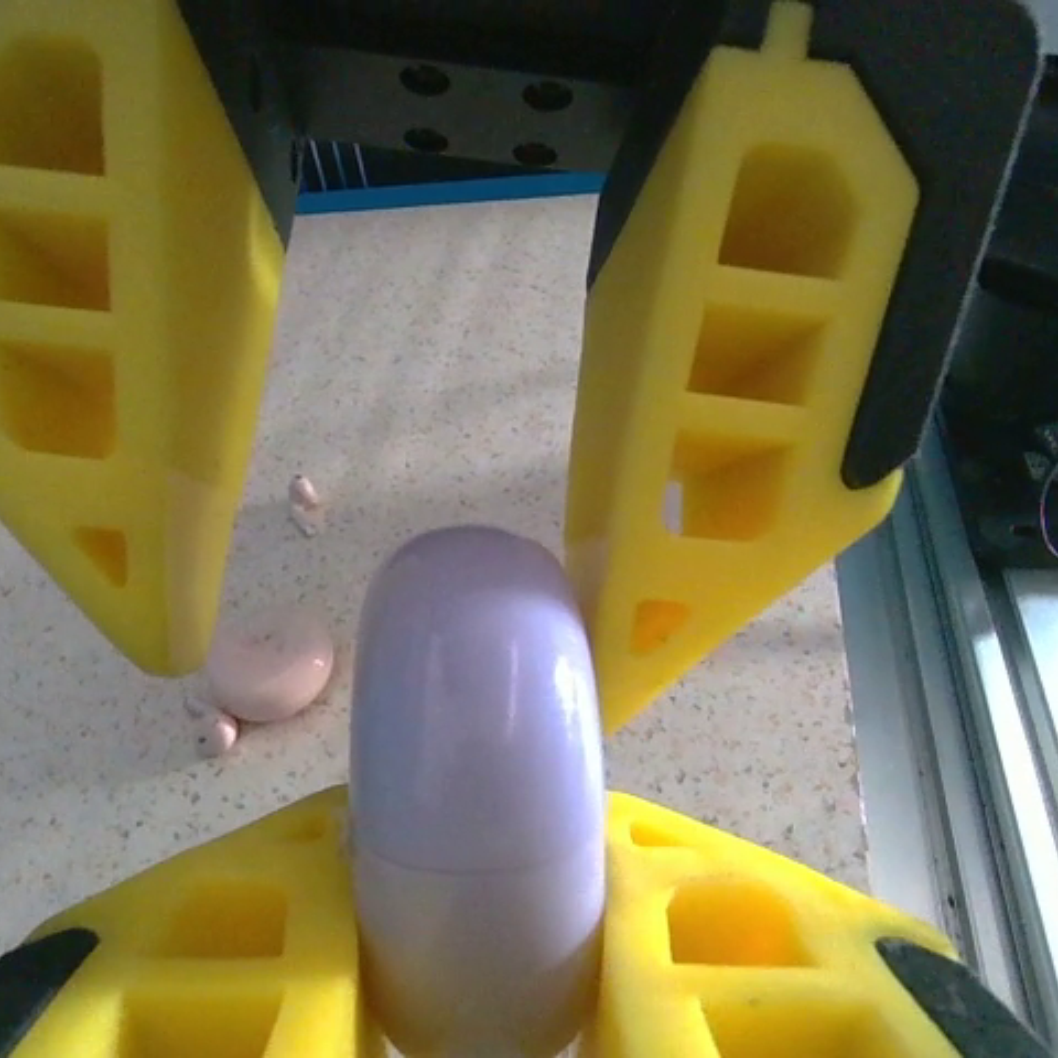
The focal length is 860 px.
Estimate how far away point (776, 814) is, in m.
0.27
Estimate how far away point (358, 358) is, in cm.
50.9
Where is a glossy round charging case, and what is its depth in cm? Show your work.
Location: (477, 772)
Edge pixels: (349, 791), (605, 791)
Span in the image = 605 - 349 = 256 px
Physical span ≈ 1.9 cm
Depth = focal length × physical span / span in the image = 860 × 1.9 / 256 = 6.4 cm
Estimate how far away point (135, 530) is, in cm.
7.7
